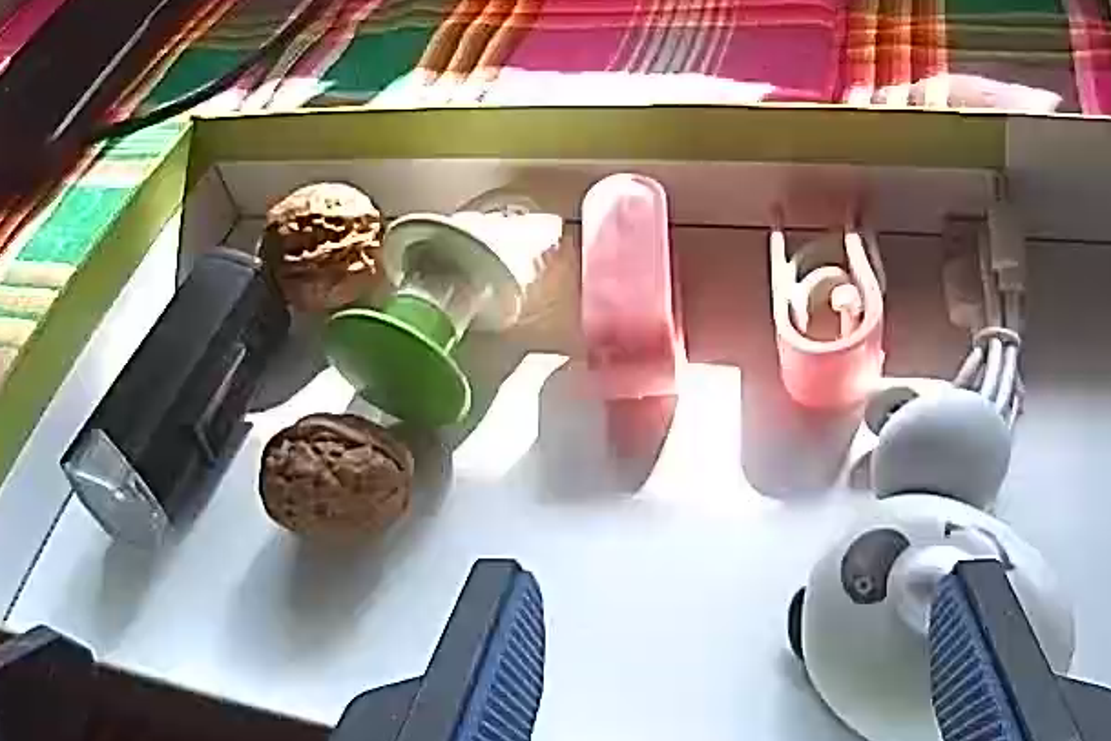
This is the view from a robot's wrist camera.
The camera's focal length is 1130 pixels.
- If a hand at the photo's centre retreats from the pink ear hook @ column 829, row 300, does it go left or right?
[A] left
[B] right
- A
- A hand reaching in from which edge of the photo is less likely to knock the pink ear hook, right or left?
[A] right
[B] left
- B
